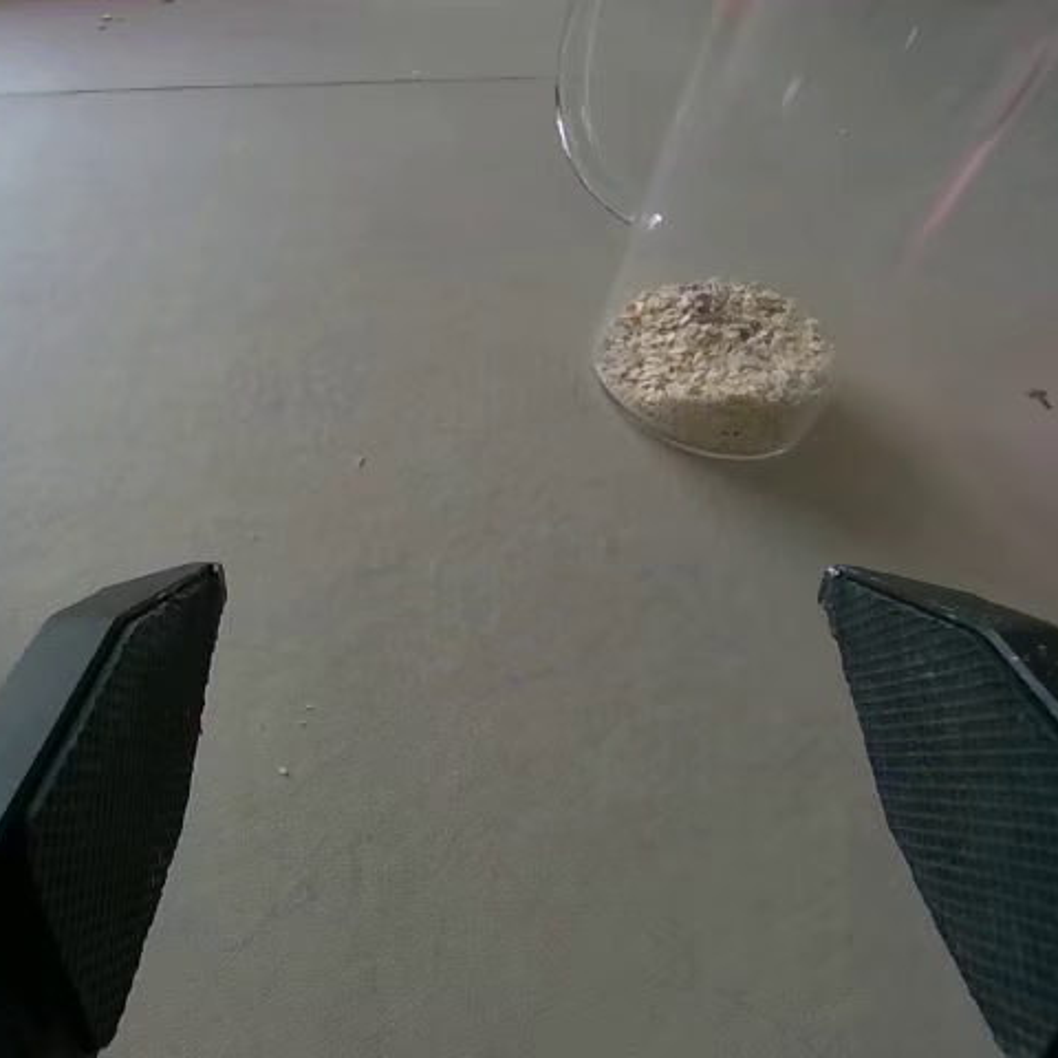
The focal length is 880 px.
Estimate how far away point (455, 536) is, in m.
0.184
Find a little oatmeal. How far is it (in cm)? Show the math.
Location: (710, 360)
Opposite edges: (600, 337), (825, 393)
Span in the image = √((825 - 600)² + (393 - 337)²) = 232 px
Actual span ≈ 5.9 cm
Depth = focal length × actual span / span in the image = 880 × 5.9 / 232 = 22.4 cm
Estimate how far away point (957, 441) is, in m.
0.227
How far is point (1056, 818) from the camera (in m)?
0.064
